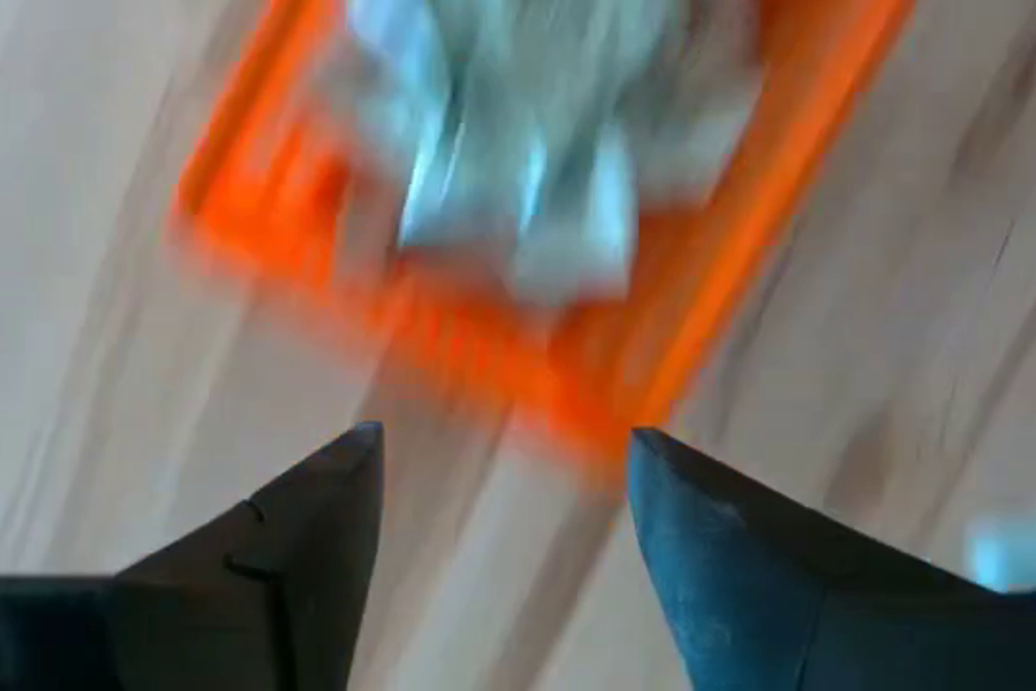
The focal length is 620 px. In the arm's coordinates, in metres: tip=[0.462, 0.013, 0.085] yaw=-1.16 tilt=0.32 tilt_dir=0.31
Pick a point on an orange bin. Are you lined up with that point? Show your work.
Orange bin: at (593, 377)
Where the gripper would land: (486, 408)
Offset right in the picture ≈ 0.025 m
Offset up in the picture ≈ 0.011 m
Picture right, in the arm's axes = (cos(yaw), sin(yaw)) = (cos(-1.16), sin(-1.16)) = (0.399, -0.917)
Picture up, in the arm's axes = (-sin(yaw), cos(yaw)) = (0.917, 0.399)
Move = offset right × picture right + offset up × picture up = 0.025 × (0.399, -0.917) + 0.011 × (0.917, 0.399) = (0.020, -0.019) m
New position = tip + move = (0.462, 0.013) + (0.020, -0.019) = (0.482, -0.006) m
Length of the move = √(0.020² + (-0.019)²) = 0.028 m
Lined up (within 0.02 m)? 0.028 ≥ 0.02, so no
